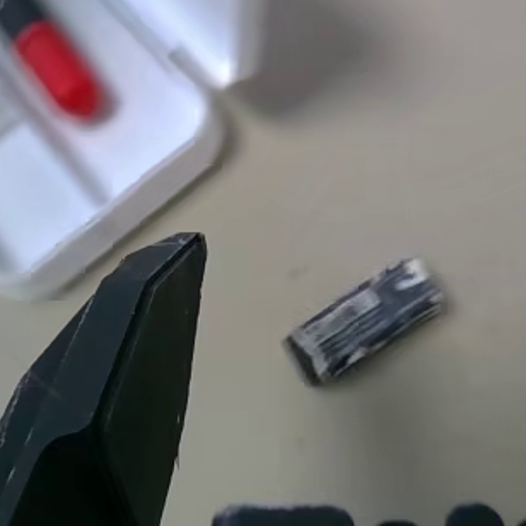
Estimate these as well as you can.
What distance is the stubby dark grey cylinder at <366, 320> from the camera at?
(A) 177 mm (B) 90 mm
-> (A)
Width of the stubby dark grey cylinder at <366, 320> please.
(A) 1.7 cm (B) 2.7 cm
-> (A)
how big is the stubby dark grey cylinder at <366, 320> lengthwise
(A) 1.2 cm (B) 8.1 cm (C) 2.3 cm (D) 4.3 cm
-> (D)
